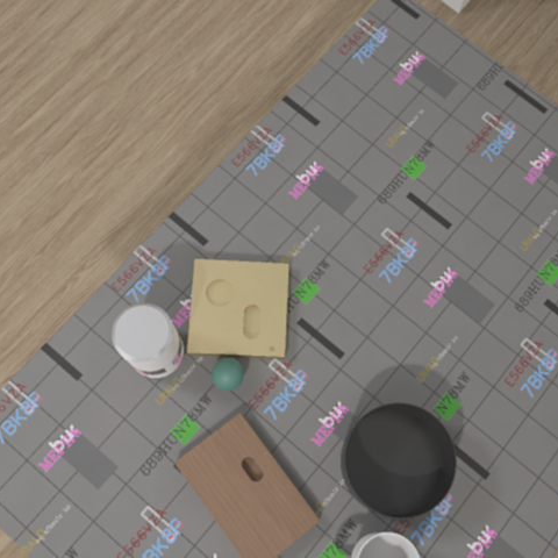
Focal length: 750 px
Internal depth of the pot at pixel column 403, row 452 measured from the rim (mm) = 59
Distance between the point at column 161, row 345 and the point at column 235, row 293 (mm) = 156
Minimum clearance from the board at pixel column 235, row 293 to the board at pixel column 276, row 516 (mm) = 70
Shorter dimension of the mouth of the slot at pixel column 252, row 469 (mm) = 17
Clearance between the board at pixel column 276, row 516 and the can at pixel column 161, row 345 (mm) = 91
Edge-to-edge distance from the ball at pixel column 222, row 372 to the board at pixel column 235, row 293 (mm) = 5
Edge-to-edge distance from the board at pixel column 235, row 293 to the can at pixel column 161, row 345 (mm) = 5
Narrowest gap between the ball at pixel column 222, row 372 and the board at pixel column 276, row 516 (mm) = 29
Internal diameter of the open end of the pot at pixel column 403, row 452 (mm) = 127
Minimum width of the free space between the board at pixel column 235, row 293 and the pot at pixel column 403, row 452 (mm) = 118
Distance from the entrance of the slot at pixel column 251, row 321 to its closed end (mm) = 11
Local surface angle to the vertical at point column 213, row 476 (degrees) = 90
